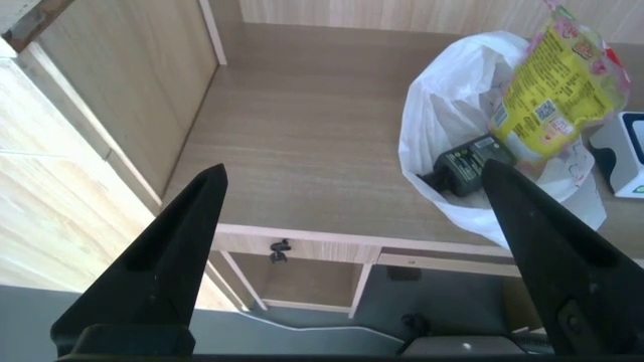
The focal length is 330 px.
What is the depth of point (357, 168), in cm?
46.8
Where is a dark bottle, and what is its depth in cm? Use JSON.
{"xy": [455, 176], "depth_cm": 42.8}
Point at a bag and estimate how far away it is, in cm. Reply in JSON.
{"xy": [457, 88], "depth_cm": 52.3}
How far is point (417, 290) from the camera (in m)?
1.053
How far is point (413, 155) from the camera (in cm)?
46.6
